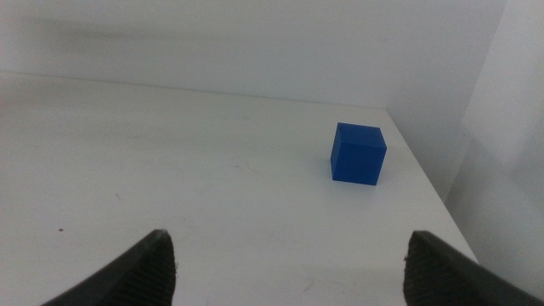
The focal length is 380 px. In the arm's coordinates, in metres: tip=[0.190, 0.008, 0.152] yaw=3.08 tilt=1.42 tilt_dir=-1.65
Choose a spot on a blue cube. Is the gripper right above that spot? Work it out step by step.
Blue cube: pixel (357, 153)
Going straight down, the gripper lands: below the image
Gap right in the image: about 0.103 m
Gap up in the image: about 0.289 m
Image right, in the arm's axes = (cos(yaw), sin(yaw)) = (cos(3.08), sin(3.08)) = (-0.998, 0.062)
Image up, in the arm's axes = (-sin(yaw), cos(yaw)) = (-0.062, -0.998)
Move = gap right * image right + gap up * image up = 0.103 * (-0.998, 0.062) + 0.289 * (-0.062, -0.998) = (-0.121, -0.282) m
Target = tip + move = (0.190, 0.008) + (-0.121, -0.282) = (0.069, -0.274) m
Distance to move = sqrt((-0.121)^2 + (-0.282)^2) = 0.307 m
Lined up (within 0.02 m)? 0.307 >= 0.02, so no
